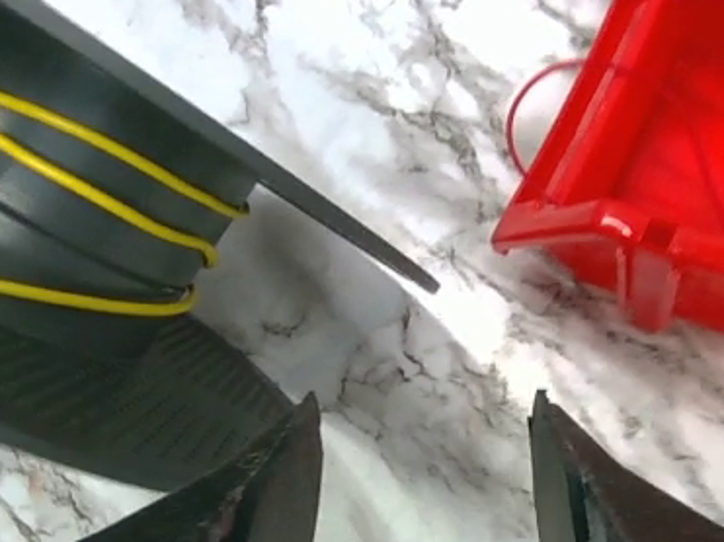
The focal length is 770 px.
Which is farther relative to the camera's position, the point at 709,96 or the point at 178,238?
the point at 709,96

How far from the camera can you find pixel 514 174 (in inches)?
11.74

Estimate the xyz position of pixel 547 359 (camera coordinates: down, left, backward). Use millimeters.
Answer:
(32, -66, -267)

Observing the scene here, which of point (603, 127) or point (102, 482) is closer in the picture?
point (603, 127)

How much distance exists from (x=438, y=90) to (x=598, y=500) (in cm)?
25.5

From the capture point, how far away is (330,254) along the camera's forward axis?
310mm

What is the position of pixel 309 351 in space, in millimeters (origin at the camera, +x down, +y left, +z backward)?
(31, 19, -297)

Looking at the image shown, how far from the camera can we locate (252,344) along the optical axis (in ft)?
1.002

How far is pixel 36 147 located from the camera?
18.2 centimetres

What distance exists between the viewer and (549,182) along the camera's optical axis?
246 millimetres

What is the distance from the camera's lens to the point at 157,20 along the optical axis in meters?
0.387

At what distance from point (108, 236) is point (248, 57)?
0.631 feet

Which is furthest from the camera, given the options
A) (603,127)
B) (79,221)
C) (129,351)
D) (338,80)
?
(338,80)

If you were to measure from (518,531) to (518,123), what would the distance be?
0.158 meters

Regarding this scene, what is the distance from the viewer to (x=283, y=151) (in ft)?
1.102

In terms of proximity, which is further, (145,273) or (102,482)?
(102,482)

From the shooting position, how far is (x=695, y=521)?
0.083m

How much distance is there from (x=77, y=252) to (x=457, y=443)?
0.142m

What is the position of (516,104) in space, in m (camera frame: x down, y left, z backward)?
(-0.067, -0.063, -0.310)

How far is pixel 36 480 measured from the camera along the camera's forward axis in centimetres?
31.3

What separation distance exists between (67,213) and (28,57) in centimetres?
3.5

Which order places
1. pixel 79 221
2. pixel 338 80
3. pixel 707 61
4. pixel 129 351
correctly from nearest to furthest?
pixel 79 221, pixel 129 351, pixel 707 61, pixel 338 80
